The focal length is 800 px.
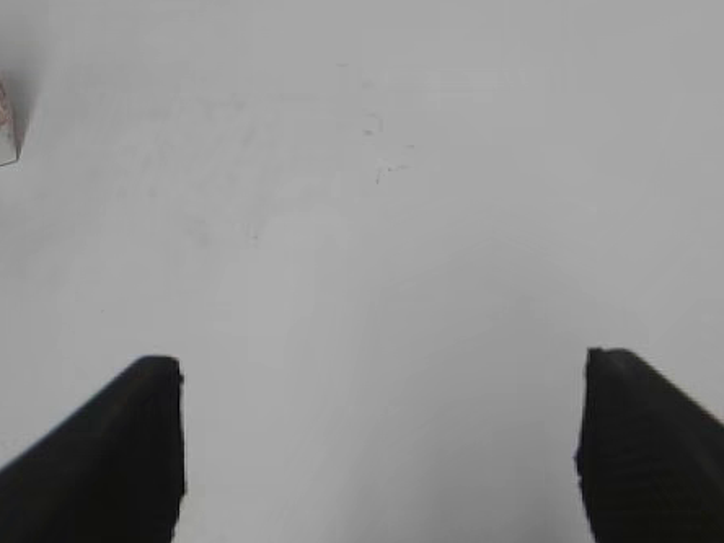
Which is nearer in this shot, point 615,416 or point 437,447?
point 615,416

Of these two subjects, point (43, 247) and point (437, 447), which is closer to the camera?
point (437, 447)

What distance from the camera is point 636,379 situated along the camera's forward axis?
0.345 ft

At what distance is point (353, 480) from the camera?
13.82 inches

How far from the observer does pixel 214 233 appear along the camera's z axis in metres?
0.43

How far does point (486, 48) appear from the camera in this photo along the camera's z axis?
507 mm

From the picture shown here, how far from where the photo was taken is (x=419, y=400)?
370 millimetres

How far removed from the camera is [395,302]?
40.1cm

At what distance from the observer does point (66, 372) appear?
1.271 ft

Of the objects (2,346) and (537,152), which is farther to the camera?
(537,152)

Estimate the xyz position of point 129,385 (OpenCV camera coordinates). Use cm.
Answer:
(-3.0, 1.5, 10.7)

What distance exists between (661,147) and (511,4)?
0.497 feet

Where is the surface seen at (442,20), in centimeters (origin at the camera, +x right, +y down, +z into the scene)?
(5.3, -16.6, 52.4)

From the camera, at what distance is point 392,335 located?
0.39 meters

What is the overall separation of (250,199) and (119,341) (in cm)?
10.4

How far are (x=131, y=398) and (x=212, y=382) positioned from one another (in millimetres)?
283

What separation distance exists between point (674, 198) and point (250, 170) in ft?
0.77

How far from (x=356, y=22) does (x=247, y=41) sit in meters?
0.07

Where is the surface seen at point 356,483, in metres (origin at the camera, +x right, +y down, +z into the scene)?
(-0.002, 0.092, 0.350)

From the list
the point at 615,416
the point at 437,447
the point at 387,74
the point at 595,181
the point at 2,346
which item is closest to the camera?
the point at 615,416

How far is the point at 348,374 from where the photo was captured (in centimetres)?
37.9

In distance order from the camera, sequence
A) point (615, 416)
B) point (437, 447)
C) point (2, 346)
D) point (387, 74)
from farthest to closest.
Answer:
point (387, 74), point (2, 346), point (437, 447), point (615, 416)

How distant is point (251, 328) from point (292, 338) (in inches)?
0.83
